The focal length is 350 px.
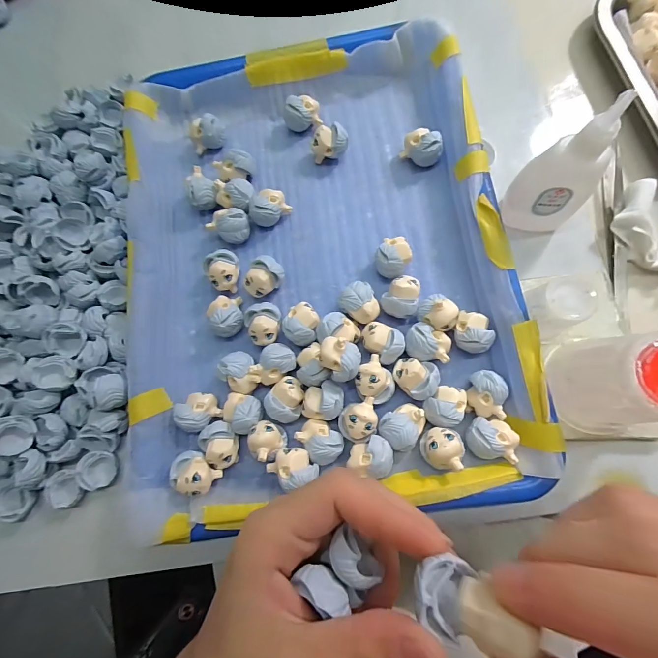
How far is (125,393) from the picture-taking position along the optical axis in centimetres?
21.9

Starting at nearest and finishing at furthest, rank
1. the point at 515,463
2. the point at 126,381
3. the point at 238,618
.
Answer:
1. the point at 238,618
2. the point at 515,463
3. the point at 126,381

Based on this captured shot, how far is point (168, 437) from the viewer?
0.224 meters

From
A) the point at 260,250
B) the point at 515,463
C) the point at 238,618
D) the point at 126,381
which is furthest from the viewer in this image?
the point at 260,250

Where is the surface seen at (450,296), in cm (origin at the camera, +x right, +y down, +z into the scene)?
(8.4, -2.2, 23.9)

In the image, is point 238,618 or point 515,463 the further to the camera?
point 515,463

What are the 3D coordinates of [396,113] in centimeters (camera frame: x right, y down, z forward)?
(5.3, -16.9, 27.4)

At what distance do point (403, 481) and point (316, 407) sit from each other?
0.066m

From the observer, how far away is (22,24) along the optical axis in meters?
0.345

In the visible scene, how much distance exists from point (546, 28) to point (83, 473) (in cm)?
47.9

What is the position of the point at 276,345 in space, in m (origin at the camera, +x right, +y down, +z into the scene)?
(-0.034, 0.011, 0.229)

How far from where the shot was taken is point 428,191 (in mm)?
259

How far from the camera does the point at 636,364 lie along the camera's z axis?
16.1 cm

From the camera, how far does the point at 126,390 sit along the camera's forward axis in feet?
0.719

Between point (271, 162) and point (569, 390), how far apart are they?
26.0 centimetres

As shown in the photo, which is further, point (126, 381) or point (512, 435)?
point (126, 381)

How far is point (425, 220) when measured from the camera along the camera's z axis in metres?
0.253

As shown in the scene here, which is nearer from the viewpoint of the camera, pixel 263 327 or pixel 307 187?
pixel 263 327

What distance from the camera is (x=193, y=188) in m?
0.252

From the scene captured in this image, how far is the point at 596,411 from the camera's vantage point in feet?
0.645

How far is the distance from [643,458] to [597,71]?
286 mm

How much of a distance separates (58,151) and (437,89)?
11.92 inches

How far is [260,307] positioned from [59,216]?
18.7 centimetres
